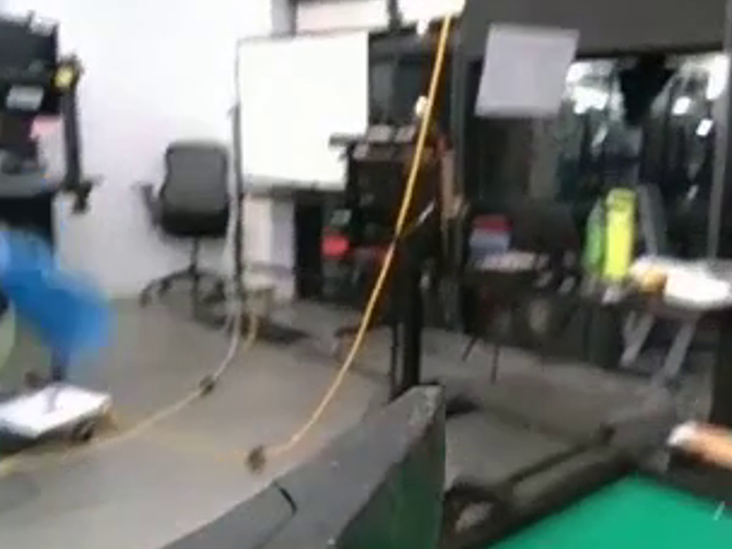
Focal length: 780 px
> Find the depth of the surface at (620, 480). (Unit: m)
It's roughly 0.670 m from the lens.
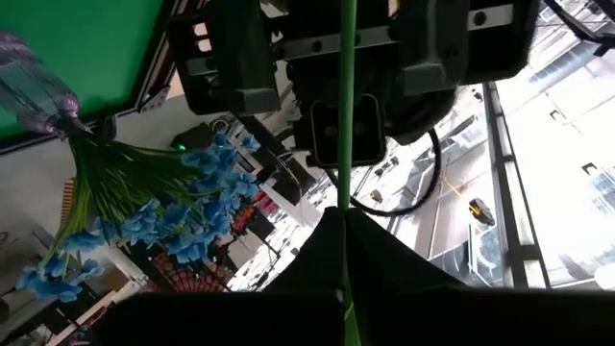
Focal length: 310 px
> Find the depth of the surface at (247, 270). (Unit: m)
It's roughly 4.464 m from the lens.
